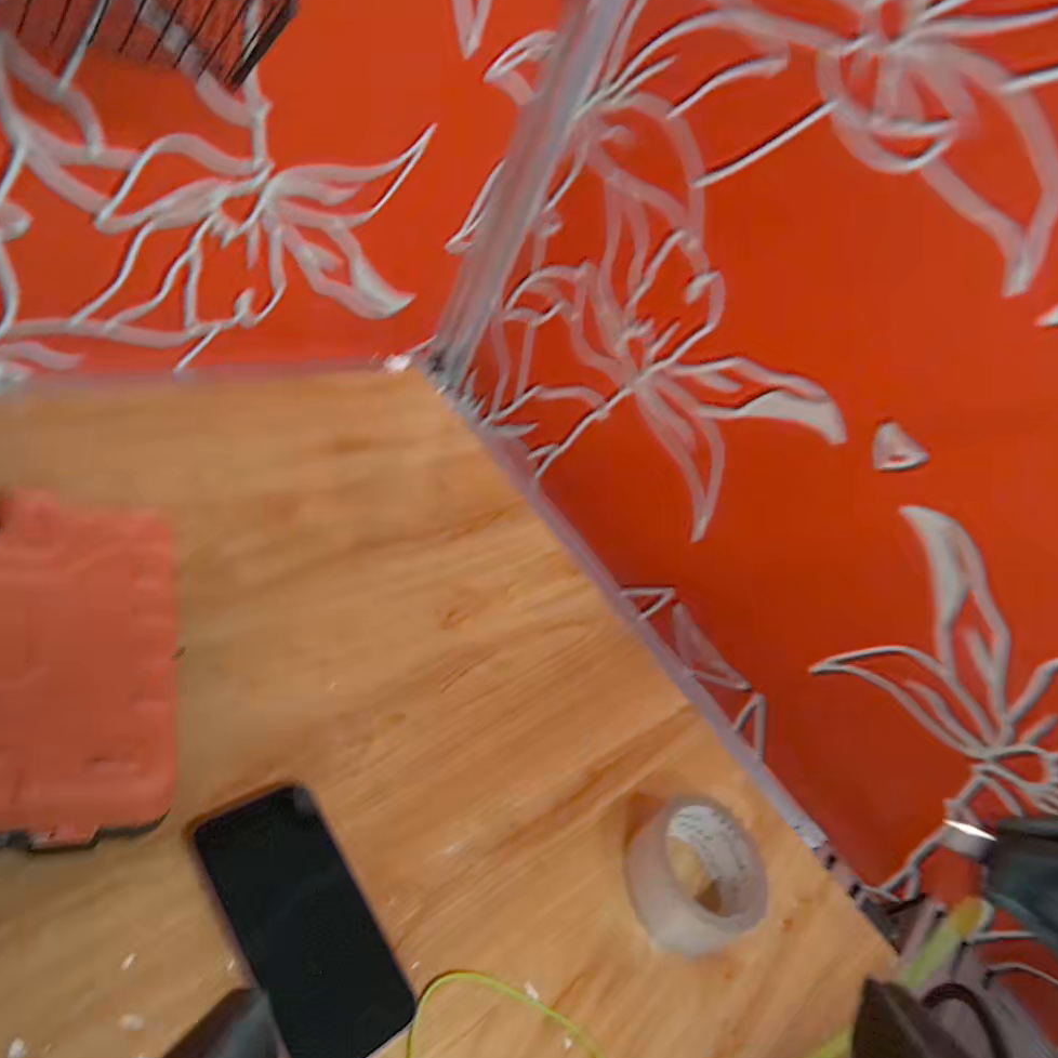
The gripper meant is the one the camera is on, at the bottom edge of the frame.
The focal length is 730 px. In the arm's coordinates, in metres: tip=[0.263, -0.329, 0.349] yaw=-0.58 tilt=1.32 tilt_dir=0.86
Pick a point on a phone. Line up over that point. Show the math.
Phone: pixel (309, 937)
Going straight down, the gripper lands: below the image
Error right in the image ≈ 0.013 m
Error up in the image ≈ 0.140 m
Image right, in the arm's axes = (cos(yaw), sin(yaw)) = (cos(-0.58), sin(-0.58)) = (0.836, -0.548)
Image up, in the arm's axes = (-sin(yaw), cos(yaw)) = (0.548, 0.836)
Move = error right × image right + error up × image up = 0.013 × (0.836, -0.548) + 0.140 × (0.548, 0.836) = (0.088, 0.110) m
Goal = tip + move = (0.263, -0.329) + (0.088, 0.110) = (0.351, -0.219) m
Length of the move = √(0.088² + 0.110²) = 0.141 m
Lined up to begin with (within 0.02 m)? 0.141 ≥ 0.02, so no
